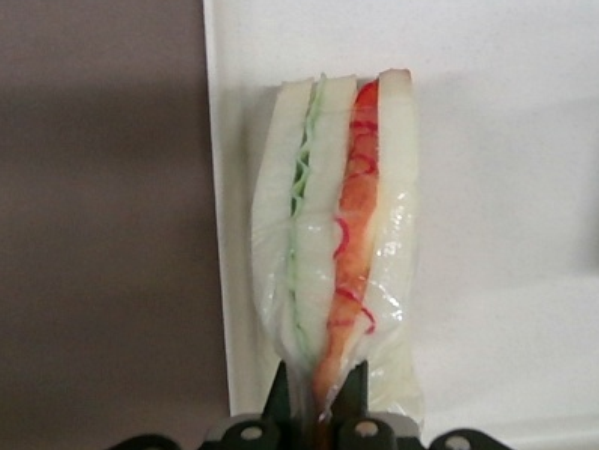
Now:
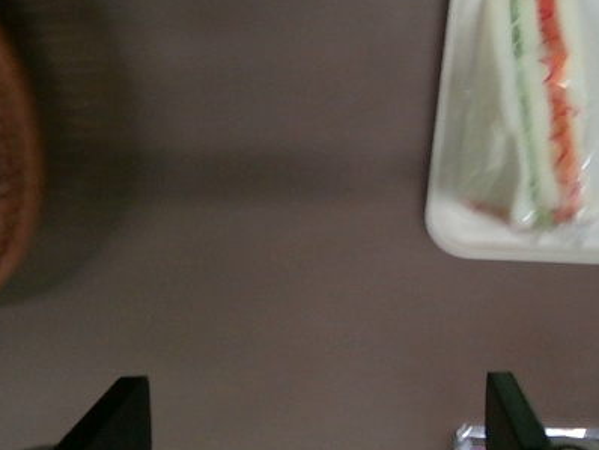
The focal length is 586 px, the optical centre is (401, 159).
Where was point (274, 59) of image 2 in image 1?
out of view
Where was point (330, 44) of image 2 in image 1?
[36, 198]
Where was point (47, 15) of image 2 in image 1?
out of view
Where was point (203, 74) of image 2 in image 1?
out of view
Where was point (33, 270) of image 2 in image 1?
out of view
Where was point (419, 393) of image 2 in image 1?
out of view
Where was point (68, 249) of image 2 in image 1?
out of view
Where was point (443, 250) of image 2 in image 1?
out of view
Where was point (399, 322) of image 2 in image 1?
out of view
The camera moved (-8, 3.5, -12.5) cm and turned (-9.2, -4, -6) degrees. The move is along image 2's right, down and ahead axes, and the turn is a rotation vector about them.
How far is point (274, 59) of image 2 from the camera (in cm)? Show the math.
Match in image 1: out of view, so can't triangulate
Depth ~ 35.6 cm
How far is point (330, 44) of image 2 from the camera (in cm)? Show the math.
Match in image 1: (36, 198)
Lens distortion: small
Corrected for the turn = (36, 198) rotated by (9.2, 4, 6) degrees = (91, 69)
Disparity in x = 91 - 330 = -239 px
Pixels from centre = 91 - 401 = -310 px
Depth = (focal length * move right - pixels from centre * move ahead) / disparity = (586 * (-8) - (-310) * (-12.5)) / (-239) = (-4688 - 3875) / (-239) = -8563 / (-239) = 35.8 cm
